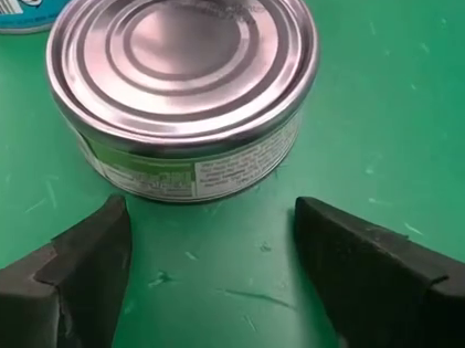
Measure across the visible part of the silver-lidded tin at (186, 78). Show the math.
Physical span ≈ 6.5 cm
Edge pixels: (50, 78), (313, 78)
Span in the image = 313 − 50 = 263 px
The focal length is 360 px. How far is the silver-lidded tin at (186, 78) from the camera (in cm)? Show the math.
Depth = focal length × physical span / span in the image = 360 × 6.5 / 263 = 8.9 cm
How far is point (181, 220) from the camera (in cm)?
10.7
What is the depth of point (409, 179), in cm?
10.9
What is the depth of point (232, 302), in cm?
9.5
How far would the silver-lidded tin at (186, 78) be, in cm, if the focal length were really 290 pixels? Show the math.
Depth = focal length × physical span / span in the image = 290 × 6.5 / 263 = 7.2 cm
